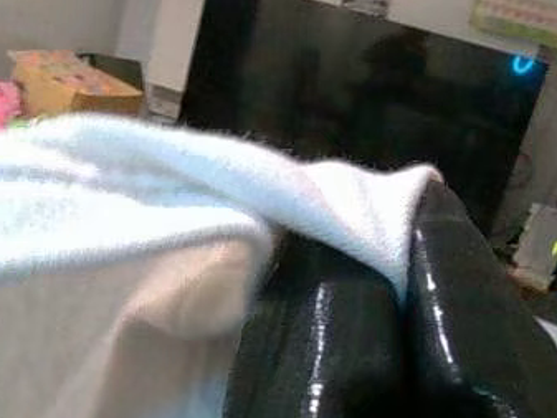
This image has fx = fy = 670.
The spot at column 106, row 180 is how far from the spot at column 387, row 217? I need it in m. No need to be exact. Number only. 0.03
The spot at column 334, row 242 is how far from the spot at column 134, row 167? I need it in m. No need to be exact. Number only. 0.03
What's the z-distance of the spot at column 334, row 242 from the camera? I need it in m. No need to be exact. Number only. 0.07
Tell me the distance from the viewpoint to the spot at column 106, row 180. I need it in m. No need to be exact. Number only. 0.08
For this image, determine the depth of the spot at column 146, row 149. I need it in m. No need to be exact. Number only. 0.08
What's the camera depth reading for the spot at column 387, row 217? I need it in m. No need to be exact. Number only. 0.07
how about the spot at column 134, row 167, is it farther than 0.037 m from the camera yes
